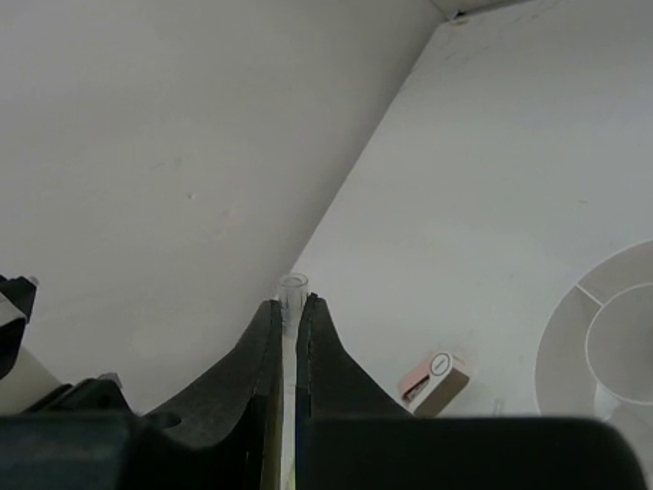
How far does the surface at (208, 181) lie from the point of view of this shot?
a: 49.1 inches
b: 30.1 inches
c: 80.2 inches
d: 131.0 inches
b

How far does the surface at (491, 325) lie from the point of view of this shot?
a: 90.5 inches
b: 8.9 inches
c: 19.3 inches
d: 41.8 inches
c

How far does the surface at (40, 153) lie from the point of view of this shot?
a: 26.3 inches
b: 12.3 inches
c: 120.2 inches
d: 56.3 inches
a

How far does the surface at (495, 113) lie from the point of view of this shot?
a: 15.4 inches
b: 24.9 inches
c: 65.1 inches
d: 40.3 inches
b

How far does the surface at (281, 89) lie from the point of view of this shot?
a: 52.6 inches
b: 18.3 inches
c: 31.0 inches
d: 10.8 inches
c

How far does the surface at (225, 164) lie from the point of view of this shot?
a: 76.3 inches
b: 30.3 inches
c: 121.2 inches
d: 48.1 inches
b

